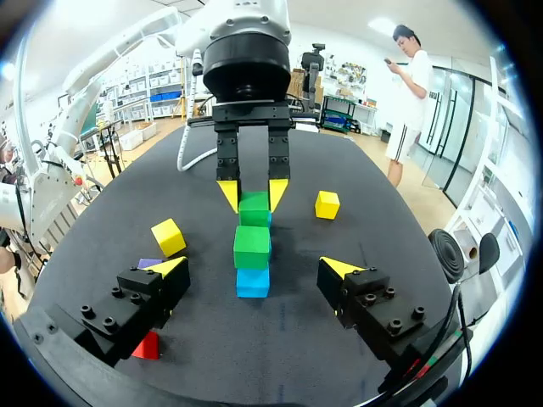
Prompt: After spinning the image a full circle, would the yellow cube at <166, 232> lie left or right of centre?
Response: Left

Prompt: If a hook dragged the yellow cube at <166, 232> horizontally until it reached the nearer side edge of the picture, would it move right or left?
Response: Left

